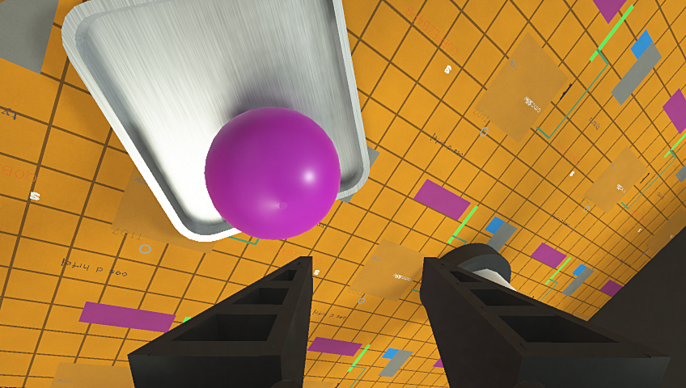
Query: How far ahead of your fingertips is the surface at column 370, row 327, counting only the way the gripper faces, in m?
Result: 0.154m
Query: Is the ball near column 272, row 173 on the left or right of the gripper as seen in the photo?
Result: left
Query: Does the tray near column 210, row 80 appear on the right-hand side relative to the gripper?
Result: no
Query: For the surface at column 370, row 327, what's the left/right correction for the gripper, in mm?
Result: right by 20mm
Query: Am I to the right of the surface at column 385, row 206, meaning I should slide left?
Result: no
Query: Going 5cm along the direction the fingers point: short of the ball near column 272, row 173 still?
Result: no
